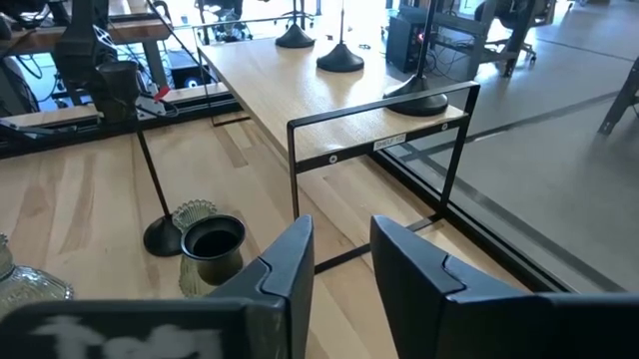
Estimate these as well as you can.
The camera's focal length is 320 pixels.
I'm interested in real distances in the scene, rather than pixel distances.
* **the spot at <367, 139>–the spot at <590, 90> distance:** 12.5 ft
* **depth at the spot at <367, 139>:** 1.0 ft
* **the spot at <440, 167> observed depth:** 6.6 ft
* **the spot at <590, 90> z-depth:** 9.9 ft
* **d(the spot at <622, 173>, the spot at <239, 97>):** 8.2 ft
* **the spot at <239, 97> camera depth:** 1.2 ft
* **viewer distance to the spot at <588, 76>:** 10.9 ft
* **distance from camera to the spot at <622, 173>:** 6.4 ft
